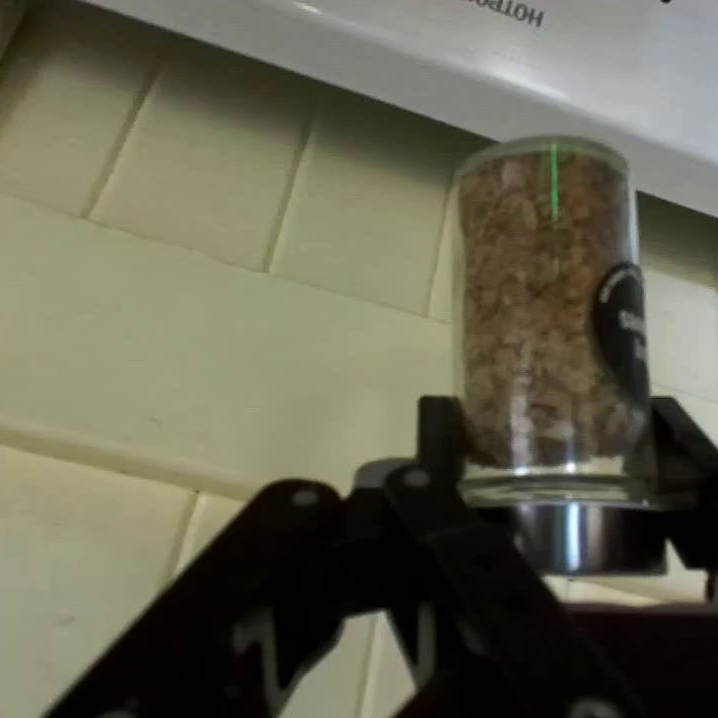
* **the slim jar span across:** 40 millimeters
